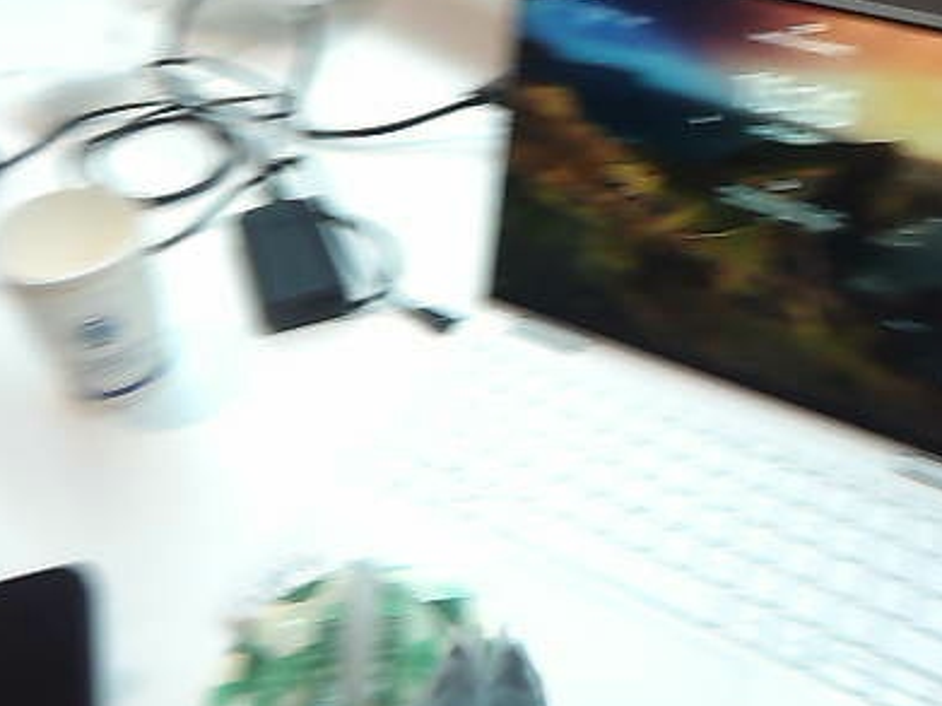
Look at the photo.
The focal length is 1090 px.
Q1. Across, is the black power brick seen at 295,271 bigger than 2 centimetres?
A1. yep

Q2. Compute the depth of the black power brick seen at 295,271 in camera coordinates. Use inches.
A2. 23.5 inches

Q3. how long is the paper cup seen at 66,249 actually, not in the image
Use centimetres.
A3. 10.3 centimetres

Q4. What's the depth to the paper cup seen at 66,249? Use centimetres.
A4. 50.5 centimetres

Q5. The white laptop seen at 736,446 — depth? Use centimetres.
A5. 51.1 centimetres

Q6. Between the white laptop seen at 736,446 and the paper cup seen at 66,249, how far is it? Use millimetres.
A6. 322 millimetres

